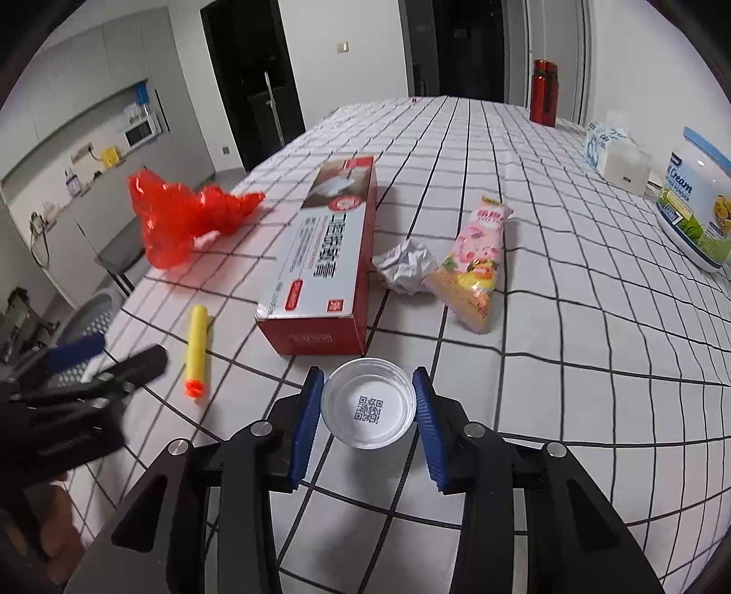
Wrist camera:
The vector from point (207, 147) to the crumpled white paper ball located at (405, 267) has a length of 3276 mm.
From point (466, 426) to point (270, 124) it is 3433 mm.
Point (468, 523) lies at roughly 45 mm from the camera.
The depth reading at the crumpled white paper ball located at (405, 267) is 162 mm.
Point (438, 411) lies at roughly 87 mm from the camera.
